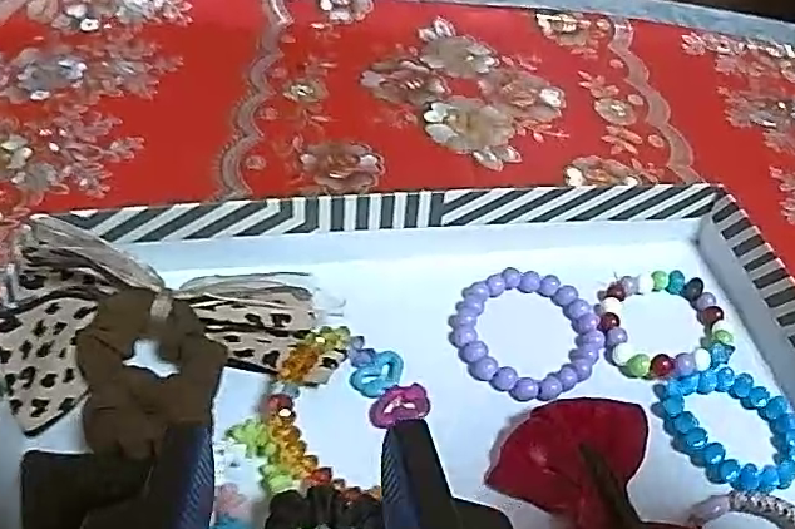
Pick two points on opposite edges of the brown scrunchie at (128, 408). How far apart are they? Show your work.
True size ≈ 5.2 cm
Edges: (76, 359), (214, 394)
Apparent size = √((214 − 76)² + (394 − 359)²) = 142 px
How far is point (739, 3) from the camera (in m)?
0.90
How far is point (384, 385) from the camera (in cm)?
29.3
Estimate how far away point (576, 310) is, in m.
0.32
